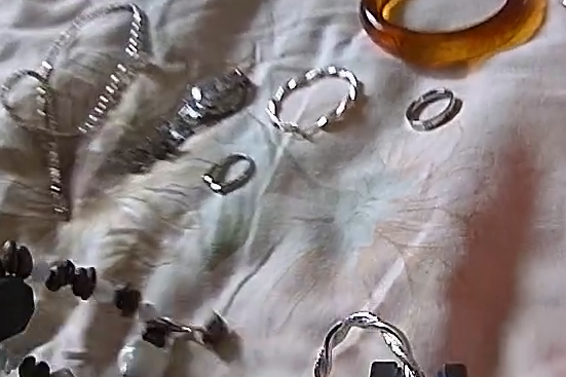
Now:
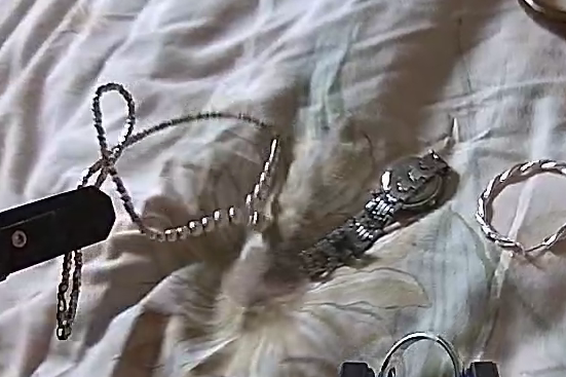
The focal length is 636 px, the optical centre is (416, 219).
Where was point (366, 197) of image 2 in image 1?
[179, 106]
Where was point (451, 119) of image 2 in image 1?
[254, 45]
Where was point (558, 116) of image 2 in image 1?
[340, 37]
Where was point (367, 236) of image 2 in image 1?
[179, 136]
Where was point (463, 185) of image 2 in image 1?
[260, 94]
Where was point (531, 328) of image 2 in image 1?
[304, 186]
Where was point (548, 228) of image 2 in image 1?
[321, 113]
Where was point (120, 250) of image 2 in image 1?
out of view
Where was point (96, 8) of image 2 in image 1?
out of view
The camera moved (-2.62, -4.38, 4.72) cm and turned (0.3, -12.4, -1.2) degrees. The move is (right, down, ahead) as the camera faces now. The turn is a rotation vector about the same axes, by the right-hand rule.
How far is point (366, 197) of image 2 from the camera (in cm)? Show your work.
Same point in image 1: (179, 106)
Lens distortion: too large to triangulate
Estimated depth: about 24.6 cm
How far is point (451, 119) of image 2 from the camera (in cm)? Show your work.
Same point in image 1: (254, 45)
Lens distortion: too large to triangulate
Estimated depth: about 25.7 cm
